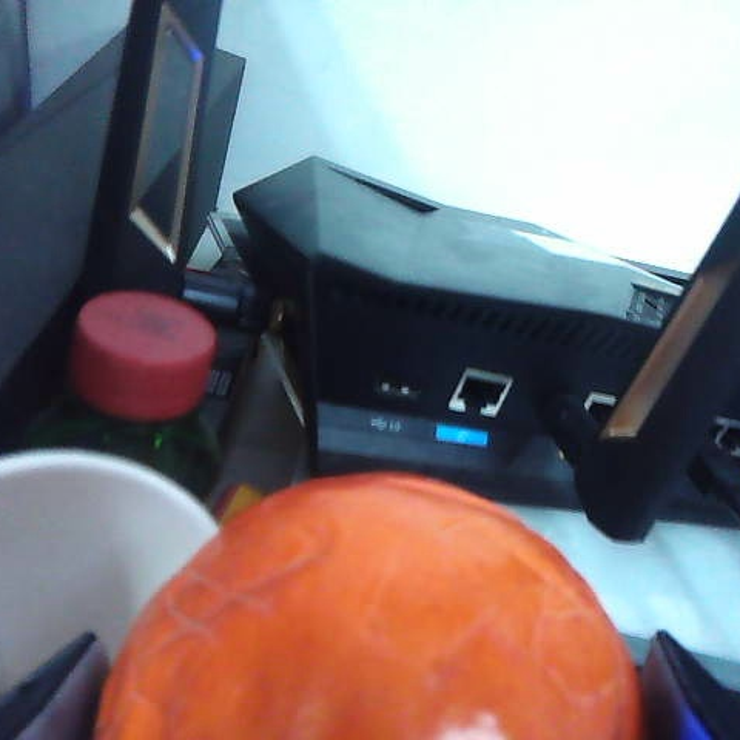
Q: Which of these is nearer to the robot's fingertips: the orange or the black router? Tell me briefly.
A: the orange
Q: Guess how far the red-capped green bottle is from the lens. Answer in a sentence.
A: The camera is 14.6 centimetres from the red-capped green bottle.
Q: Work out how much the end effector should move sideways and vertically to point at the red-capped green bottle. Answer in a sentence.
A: Go 5.5 centimetres left and 0.6 centimetres up.
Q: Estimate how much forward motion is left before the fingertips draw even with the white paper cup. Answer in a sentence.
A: The white paper cup is 2.5 centimetres ahead.
